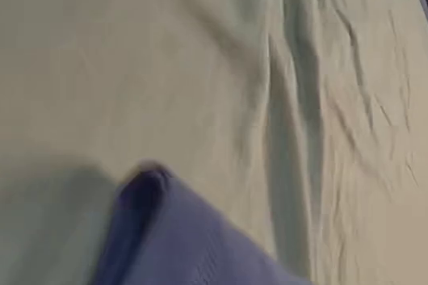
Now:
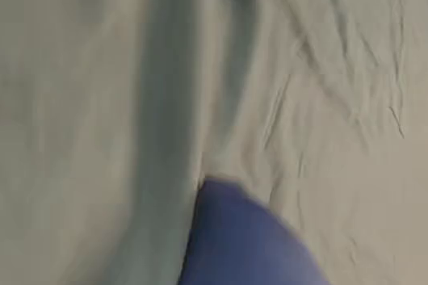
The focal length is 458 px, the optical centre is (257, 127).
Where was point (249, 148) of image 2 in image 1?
[327, 225]
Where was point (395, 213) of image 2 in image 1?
[416, 249]
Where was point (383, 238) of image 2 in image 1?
[409, 271]
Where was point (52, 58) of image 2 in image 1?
[230, 196]
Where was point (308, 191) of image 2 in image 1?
[360, 246]
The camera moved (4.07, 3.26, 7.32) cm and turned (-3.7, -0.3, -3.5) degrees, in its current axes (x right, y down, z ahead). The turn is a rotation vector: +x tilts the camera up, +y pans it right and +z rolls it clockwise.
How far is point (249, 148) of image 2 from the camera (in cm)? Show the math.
Match in image 1: (327, 225)
Lens distortion: small
With the camera's turn undone = (327, 225) rotated by (3.7, 0.3, 3.5) degrees = (323, 199)
Parallax in x = 323 - 249 = 74 px
Pixels from centre = 323 - 257 = 66 px
Depth = (focal length · move right - pixels from centre · move ahead) / parallax = (458 · 4.07 - 66 · 7.32) / 74 = (1864.06 - 483.12) / 74 = 1380.94 / 74 = 18.7 cm
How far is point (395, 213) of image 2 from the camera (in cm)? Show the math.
Match in image 1: (416, 249)
Lens distortion: too large to triangulate
Depth by eye ≈ 38.3 cm
